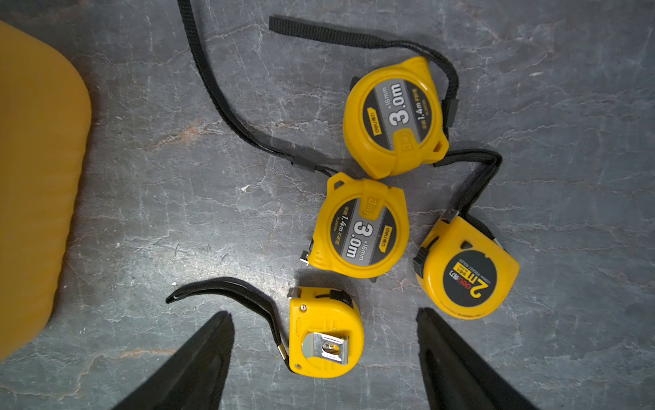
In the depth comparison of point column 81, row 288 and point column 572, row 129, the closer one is point column 572, row 129.
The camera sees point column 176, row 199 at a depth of 17.7cm.
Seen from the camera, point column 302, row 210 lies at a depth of 17.6cm.
